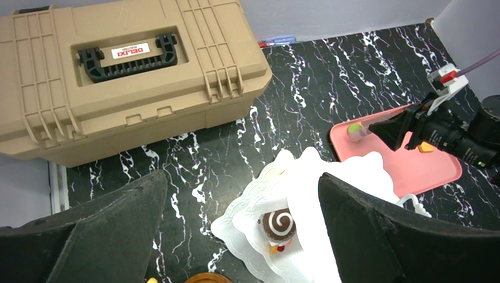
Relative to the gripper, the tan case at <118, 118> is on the left.
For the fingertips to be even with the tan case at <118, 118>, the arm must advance 19.9cm.
